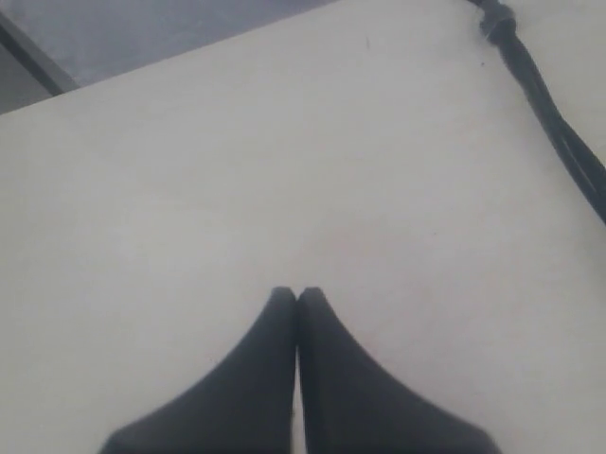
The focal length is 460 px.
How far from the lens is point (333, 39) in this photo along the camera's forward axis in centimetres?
51.3

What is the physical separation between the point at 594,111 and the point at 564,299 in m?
0.172

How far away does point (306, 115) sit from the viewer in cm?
46.4

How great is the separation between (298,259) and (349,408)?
12.59 inches

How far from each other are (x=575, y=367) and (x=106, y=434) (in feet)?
1.076

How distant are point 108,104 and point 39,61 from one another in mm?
358

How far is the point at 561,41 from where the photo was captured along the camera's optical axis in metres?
0.440

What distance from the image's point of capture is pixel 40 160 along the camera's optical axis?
518 millimetres

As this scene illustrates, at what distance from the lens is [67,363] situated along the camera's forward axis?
38.3cm

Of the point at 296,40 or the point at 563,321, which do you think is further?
the point at 296,40

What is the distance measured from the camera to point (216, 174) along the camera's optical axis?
1.479 ft

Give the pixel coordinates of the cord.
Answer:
[549,113]

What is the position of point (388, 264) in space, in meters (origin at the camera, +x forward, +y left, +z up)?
(0.364, -0.068, -0.046)

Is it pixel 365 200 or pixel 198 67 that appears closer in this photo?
pixel 365 200

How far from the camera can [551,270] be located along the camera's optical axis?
0.334 meters

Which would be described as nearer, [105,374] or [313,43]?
[105,374]

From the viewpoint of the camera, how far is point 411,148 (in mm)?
415

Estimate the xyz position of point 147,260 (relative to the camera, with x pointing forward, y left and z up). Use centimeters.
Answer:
(41.8, 13.8, -4.9)
